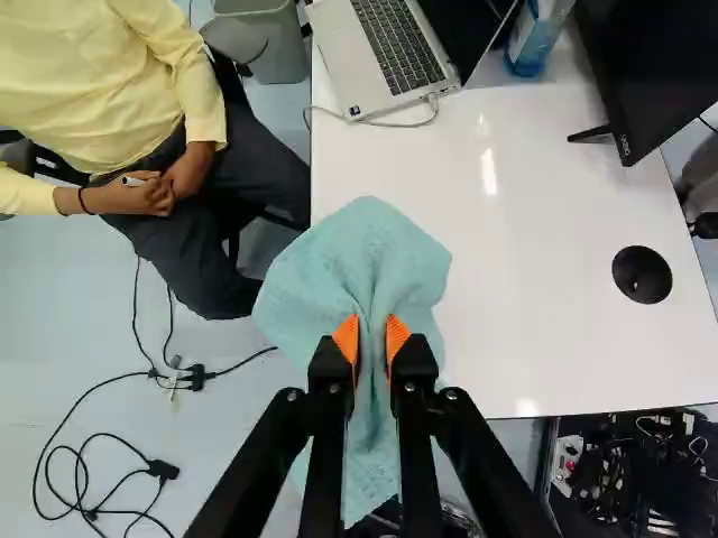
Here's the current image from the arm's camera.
the round black fitting grip opening:
0.088 meters.
less depth (the tabletop vs the green towel):
The green towel.
nearer of the round black fitting and the open laptop:
The round black fitting.
